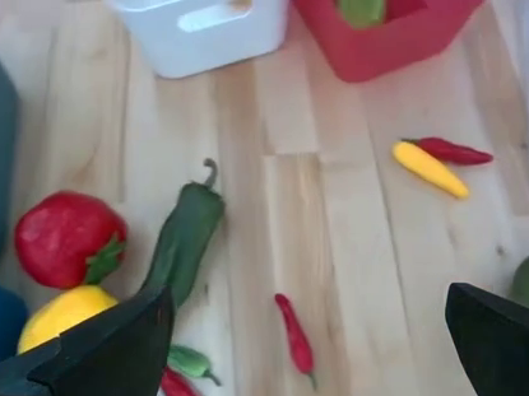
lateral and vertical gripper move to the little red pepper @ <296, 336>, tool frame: Right: 0.5 cm and down: 10.3 cm.
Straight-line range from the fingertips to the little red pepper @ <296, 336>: 17.3 cm.
